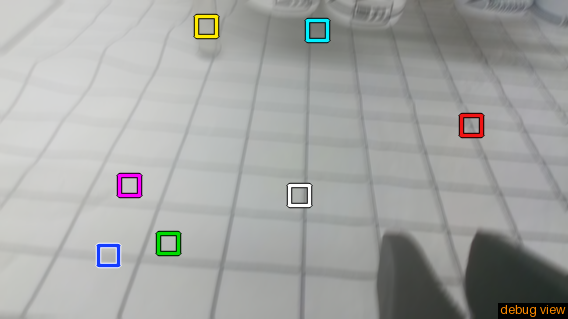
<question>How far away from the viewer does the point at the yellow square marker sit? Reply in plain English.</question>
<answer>Along the camera's viewing axis, the point at the yellow square marker is 38.2 centimetres out.</answer>
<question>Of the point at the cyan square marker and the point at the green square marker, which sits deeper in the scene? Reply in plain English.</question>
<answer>Of the point at the cyan square marker and the point at the green square marker, the one farther from the camera is the point at the cyan square marker.</answer>
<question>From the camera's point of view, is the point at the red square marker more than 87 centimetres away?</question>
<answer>no</answer>
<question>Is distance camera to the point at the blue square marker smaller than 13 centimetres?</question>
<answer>no</answer>
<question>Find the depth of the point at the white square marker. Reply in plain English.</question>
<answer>The distance between the lens and the point at the white square marker is 28.3 centimetres.</answer>
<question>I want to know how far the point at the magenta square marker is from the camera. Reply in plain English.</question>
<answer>The photo places the point at the magenta square marker at a depth of 27.9 centimetres.</answer>
